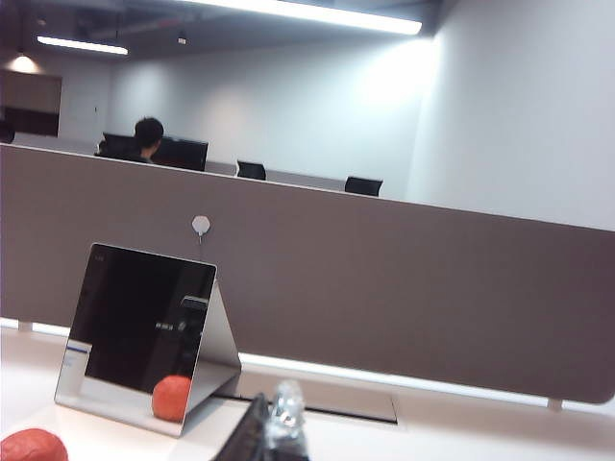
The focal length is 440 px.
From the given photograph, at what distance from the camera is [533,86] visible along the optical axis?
2.498m

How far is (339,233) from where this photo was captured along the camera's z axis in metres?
0.778

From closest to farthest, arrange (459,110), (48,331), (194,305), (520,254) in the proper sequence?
1. (194,305)
2. (520,254)
3. (48,331)
4. (459,110)

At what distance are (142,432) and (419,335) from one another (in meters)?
0.482

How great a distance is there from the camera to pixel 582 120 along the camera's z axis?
201.7cm

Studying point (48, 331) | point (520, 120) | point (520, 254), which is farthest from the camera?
point (520, 120)

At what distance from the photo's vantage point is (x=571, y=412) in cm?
81.3

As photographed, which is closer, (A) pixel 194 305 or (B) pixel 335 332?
(A) pixel 194 305

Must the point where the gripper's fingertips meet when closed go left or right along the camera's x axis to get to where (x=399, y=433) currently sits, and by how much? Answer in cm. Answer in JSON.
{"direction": "right", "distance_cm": 14.1}

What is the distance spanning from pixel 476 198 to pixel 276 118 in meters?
2.184

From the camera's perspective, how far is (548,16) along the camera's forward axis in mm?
2474

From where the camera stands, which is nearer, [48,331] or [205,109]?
[48,331]

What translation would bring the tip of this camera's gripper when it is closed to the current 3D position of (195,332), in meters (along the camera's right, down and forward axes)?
(-0.153, 0.106, 0.508)

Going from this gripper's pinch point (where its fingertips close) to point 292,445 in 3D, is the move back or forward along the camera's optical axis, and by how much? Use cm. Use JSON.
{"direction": "back", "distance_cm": 1.7}

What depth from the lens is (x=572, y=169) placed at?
204.1 cm

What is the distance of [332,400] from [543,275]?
16.98 inches

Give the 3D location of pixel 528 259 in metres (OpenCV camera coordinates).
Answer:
(0.381, 0.054, 0.774)

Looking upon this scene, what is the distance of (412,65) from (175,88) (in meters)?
2.330

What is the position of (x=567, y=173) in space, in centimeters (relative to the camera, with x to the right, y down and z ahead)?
(119.8, -26.3, 206.9)

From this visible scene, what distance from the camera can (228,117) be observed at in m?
4.344

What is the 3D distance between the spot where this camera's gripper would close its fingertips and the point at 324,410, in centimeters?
65.9

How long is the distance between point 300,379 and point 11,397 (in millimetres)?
442

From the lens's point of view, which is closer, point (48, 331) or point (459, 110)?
point (48, 331)

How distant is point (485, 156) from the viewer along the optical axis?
2.910m

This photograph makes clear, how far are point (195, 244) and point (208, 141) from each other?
149.63 inches

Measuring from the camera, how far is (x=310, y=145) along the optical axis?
14.143 feet

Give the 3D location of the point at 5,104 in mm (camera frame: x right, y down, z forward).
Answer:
(-3133, -1273, 4451)
